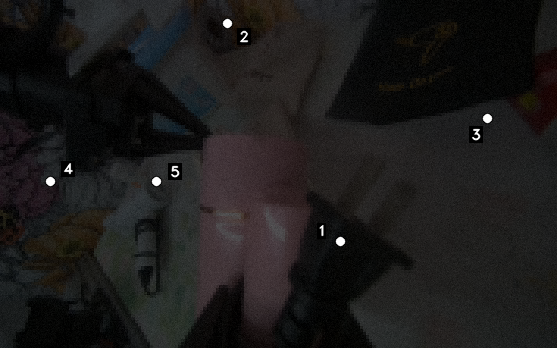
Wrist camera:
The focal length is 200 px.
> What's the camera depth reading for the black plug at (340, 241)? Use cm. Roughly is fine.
Roughly 5 centimeters
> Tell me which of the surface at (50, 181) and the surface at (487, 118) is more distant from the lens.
The surface at (50, 181)
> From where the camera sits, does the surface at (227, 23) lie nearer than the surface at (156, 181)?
No
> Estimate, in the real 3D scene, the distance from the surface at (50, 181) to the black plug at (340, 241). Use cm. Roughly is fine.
Roughly 77 centimeters
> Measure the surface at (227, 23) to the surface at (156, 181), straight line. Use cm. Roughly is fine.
Roughly 48 centimeters
